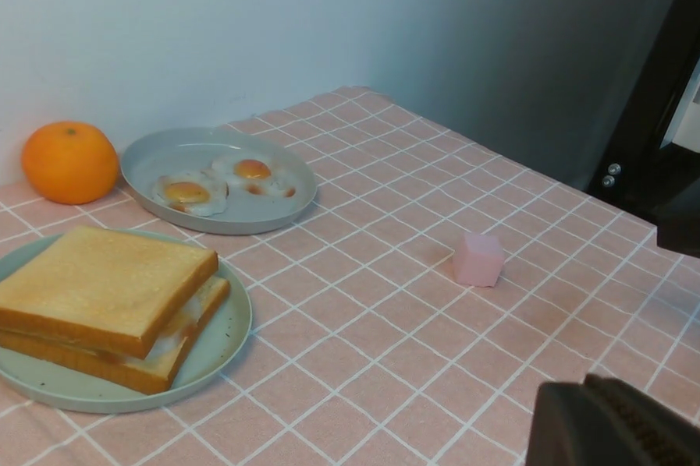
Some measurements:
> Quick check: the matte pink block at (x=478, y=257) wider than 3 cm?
yes
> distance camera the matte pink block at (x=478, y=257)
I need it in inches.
26.0
